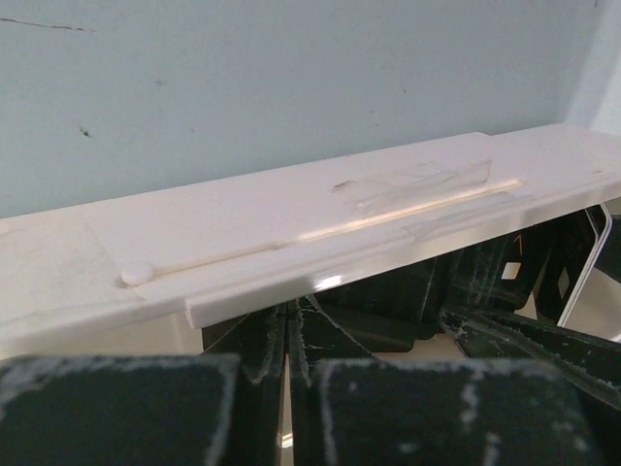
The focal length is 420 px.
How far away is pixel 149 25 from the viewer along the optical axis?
106 millimetres

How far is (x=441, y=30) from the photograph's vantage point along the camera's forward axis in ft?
0.483

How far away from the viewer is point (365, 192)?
12.4cm

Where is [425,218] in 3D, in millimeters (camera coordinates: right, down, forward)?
(30, -4, 110)

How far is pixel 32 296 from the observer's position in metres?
0.080

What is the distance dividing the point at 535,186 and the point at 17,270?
140 millimetres

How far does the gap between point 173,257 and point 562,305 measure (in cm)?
16.5

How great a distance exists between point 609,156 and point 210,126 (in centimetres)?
14.0

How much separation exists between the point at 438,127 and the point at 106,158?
0.123 metres

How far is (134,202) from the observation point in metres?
0.121

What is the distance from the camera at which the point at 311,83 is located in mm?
135

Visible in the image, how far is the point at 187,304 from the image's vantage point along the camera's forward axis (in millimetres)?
79

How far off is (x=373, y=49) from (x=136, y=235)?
96mm

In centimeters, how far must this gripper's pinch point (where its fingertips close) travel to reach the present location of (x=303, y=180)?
3.9

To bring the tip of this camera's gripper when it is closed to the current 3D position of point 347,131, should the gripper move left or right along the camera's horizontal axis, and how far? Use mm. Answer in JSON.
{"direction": "right", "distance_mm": 21}

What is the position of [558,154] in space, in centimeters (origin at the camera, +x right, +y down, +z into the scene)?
(9.1, -2.9, 15.6)

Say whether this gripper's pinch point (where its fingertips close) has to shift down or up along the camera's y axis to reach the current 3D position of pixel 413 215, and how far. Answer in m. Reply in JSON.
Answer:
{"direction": "up", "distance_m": 0.024}

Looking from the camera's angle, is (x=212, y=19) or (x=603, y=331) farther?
(x=603, y=331)

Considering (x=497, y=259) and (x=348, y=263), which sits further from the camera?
(x=497, y=259)

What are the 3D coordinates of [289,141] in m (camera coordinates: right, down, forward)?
(-0.007, -0.031, 0.141)

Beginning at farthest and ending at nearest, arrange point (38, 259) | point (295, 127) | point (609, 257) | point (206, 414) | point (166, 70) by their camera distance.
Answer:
point (609, 257), point (295, 127), point (166, 70), point (38, 259), point (206, 414)

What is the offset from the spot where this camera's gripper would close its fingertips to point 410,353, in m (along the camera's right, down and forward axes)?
(0.050, 0.032, 0.029)

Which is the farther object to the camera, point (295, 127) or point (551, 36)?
point (551, 36)

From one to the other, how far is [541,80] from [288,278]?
159 mm

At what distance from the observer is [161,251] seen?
0.313 feet

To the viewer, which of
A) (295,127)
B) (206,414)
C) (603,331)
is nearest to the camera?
(206,414)

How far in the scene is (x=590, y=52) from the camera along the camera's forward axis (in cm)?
18.7
